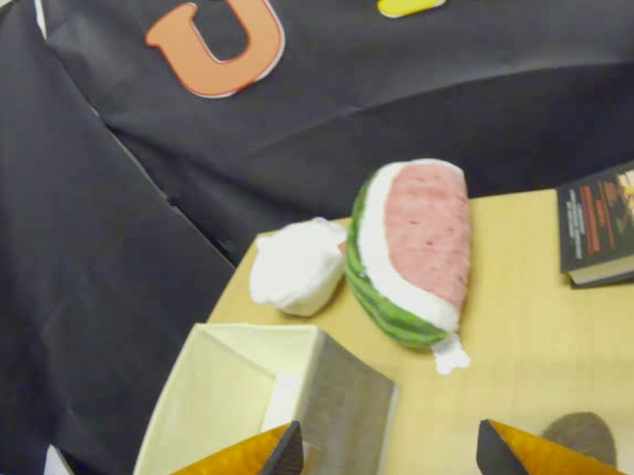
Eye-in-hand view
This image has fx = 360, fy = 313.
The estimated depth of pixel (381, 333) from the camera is 455 millimeters.
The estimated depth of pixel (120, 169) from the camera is 910 millimeters.
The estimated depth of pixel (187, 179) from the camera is 945 millimeters.
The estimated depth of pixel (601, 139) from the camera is 462 millimeters.
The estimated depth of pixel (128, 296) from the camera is 933 millimeters.
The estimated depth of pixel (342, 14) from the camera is 510 millimeters.
